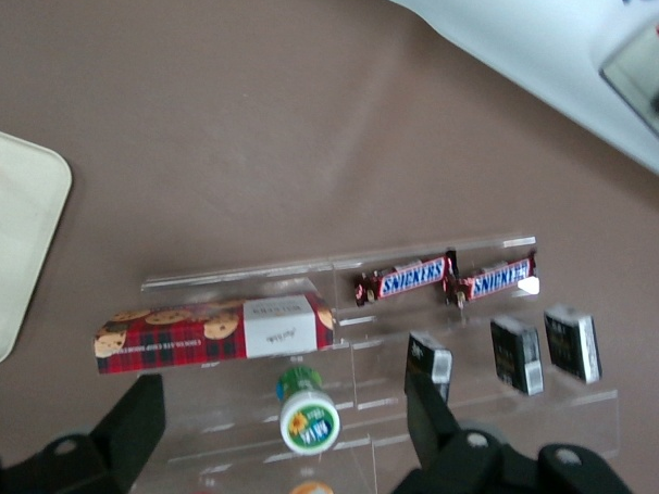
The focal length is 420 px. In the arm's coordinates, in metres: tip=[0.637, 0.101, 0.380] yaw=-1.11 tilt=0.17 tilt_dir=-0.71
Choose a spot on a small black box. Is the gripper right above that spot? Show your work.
Small black box: pixel (514, 339)
Spot straight below the gripper: (261, 259)
Error right in the image ≈ 0.268 m
Error up in the image ≈ -0.086 m
Image right, in the arm's axes = (cos(yaw), sin(yaw)) = (cos(-1.11), sin(-1.11)) = (0.445, -0.896)
Image up, in the arm's axes = (-sin(yaw), cos(yaw)) = (0.896, 0.445)
Move = error right * image right + error up * image up = 0.268 * (0.445, -0.896) + (-0.086) * (0.896, 0.445) = (0.042, -0.278) m
Goal = tip + move = (0.637, 0.101) + (0.042, -0.278) = (0.679, -0.177) m
Distance to move = sqrt(0.042^2 + (-0.278)^2) = 0.281 m
Lined up (within 0.02 m)? 0.281 >= 0.02, so no
